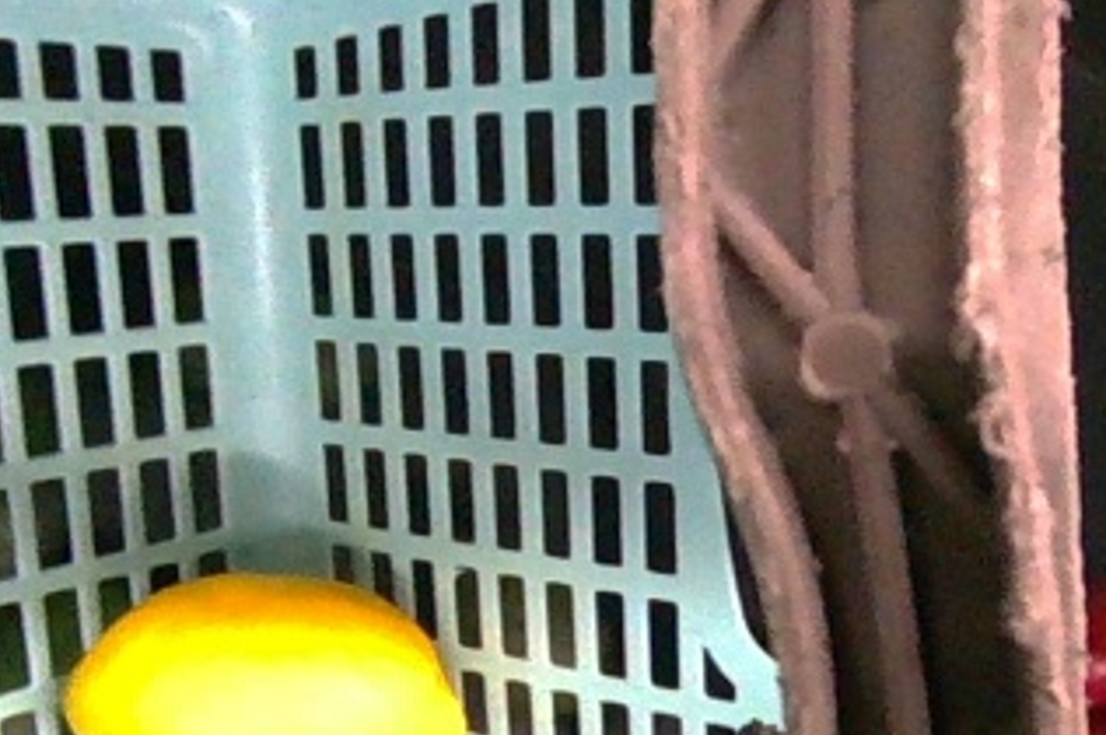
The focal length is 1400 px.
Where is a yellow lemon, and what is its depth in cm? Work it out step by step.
Pixel: (271, 708)
Opposite edges: (64, 694), (466, 719)
Size in the image = √((466 − 64)² + (719 − 694)²) = 403 px
True size ≈ 9.0 cm
Depth = focal length × true size / size in the image = 1400 × 9.0 / 403 = 31.3 cm
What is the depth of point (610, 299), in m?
0.29
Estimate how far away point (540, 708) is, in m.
0.33
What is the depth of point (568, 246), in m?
0.30
